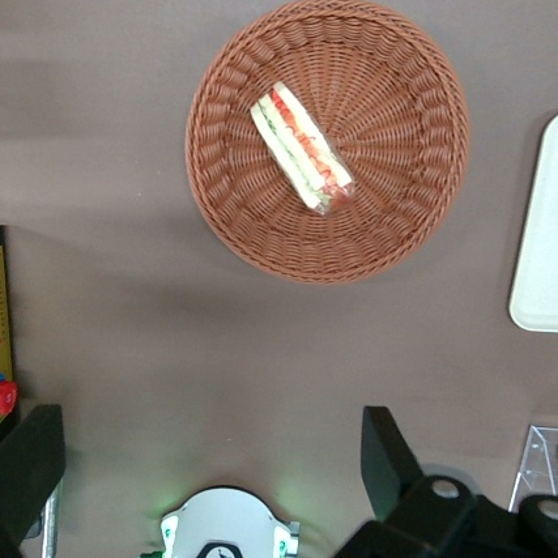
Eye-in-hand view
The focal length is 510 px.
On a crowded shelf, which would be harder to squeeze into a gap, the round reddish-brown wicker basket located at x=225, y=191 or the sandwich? the round reddish-brown wicker basket
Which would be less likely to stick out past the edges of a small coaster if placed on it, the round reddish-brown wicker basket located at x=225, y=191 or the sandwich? the sandwich
